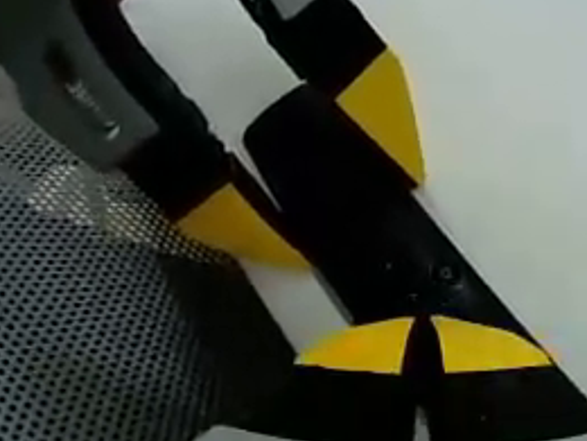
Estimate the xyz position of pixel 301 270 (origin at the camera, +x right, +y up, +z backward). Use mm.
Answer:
(2, -17, -165)

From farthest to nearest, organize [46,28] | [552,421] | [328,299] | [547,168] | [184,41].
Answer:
[184,41], [328,299], [547,168], [46,28], [552,421]

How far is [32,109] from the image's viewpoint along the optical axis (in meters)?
0.114

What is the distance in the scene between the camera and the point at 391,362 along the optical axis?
92mm

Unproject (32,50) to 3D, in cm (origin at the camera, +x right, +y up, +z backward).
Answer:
(-6.9, 3.7, -10.4)

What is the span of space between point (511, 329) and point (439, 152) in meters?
0.064

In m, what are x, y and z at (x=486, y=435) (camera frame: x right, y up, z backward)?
(0.028, -0.037, -0.069)

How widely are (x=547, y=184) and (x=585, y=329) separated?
4.9 centimetres

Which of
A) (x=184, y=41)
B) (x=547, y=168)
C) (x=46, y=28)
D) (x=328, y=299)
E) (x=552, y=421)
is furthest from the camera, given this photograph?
(x=184, y=41)

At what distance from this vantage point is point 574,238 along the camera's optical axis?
0.130 meters

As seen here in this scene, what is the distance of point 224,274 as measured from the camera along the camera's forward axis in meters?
0.183

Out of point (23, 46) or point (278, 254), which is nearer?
point (23, 46)

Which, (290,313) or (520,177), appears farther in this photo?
(290,313)

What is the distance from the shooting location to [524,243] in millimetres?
137

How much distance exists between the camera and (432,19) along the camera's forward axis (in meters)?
0.167

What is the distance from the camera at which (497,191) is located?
0.144 metres

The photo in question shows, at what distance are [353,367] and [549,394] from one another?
38 millimetres

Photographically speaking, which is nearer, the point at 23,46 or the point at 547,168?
the point at 23,46

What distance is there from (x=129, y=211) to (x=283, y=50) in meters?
0.112

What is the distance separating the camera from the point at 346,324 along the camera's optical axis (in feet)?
0.510

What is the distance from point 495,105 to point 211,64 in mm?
129

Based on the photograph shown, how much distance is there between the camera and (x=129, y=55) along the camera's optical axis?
0.386 feet

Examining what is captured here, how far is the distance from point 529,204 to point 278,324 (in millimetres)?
94
